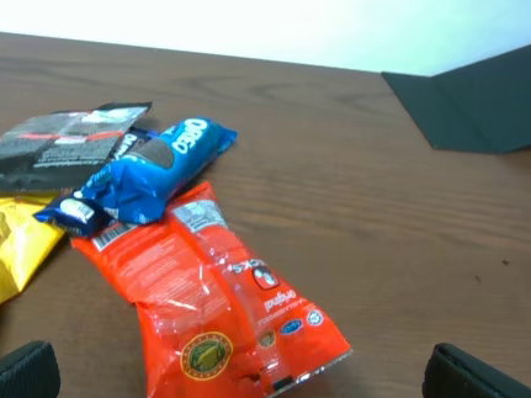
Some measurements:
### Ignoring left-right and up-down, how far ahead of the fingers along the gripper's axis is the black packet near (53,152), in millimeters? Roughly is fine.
~216 mm

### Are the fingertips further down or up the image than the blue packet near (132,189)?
down

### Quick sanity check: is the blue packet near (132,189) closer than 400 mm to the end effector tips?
yes

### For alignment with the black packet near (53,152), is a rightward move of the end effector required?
no

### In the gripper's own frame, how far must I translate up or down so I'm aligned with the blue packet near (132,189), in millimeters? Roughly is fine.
down 20 mm

